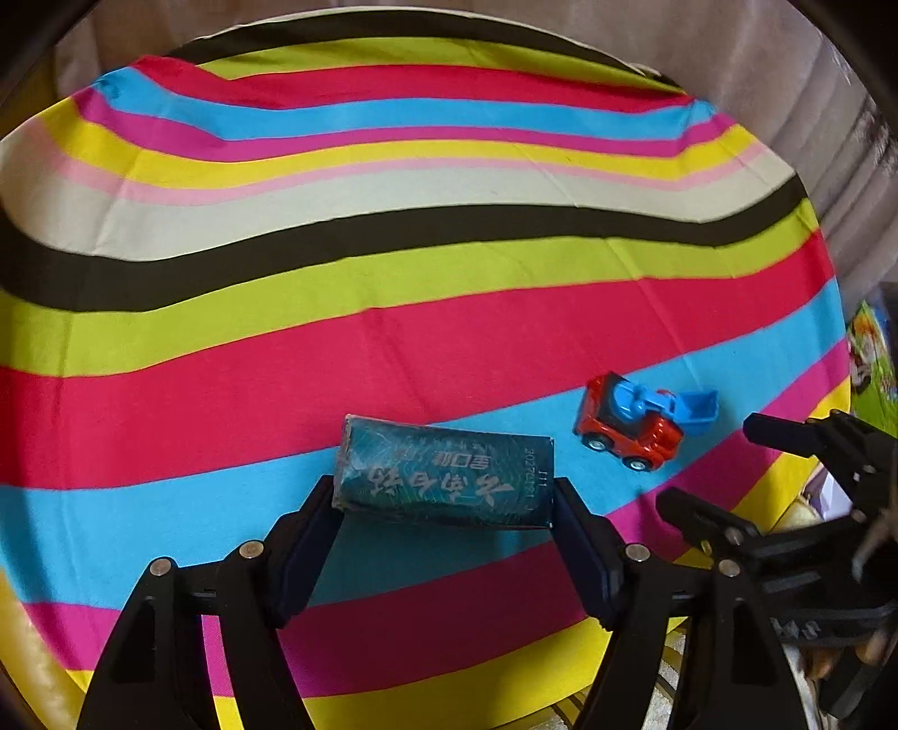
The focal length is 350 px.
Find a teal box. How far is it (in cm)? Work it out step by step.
Location: (444, 478)
Opposite edges: (440, 522), (450, 429)
Span in the image = √((450 - 440)² + (522 - 429)²) = 94 px
Physical span ≈ 2.9 cm
Distance = focal length · physical span / span in the image = 350 · 2.9 / 94 = 10.8 cm
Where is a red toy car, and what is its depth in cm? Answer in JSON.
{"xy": [629, 430], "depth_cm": 13.7}
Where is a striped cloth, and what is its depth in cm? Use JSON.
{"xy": [393, 236], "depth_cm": 20.0}
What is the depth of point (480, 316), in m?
0.179
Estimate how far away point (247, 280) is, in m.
0.172
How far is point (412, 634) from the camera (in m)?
0.110
